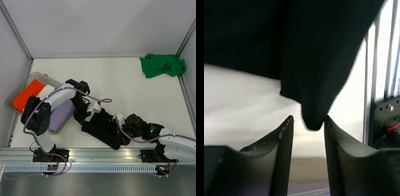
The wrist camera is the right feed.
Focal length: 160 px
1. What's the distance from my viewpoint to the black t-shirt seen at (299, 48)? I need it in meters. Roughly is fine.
0.15 m
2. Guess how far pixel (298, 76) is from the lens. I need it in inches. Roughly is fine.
6 in
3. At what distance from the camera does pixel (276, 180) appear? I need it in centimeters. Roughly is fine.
8 cm
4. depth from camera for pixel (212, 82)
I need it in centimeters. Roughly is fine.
17 cm
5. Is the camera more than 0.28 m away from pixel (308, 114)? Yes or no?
no
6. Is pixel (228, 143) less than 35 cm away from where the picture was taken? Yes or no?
yes
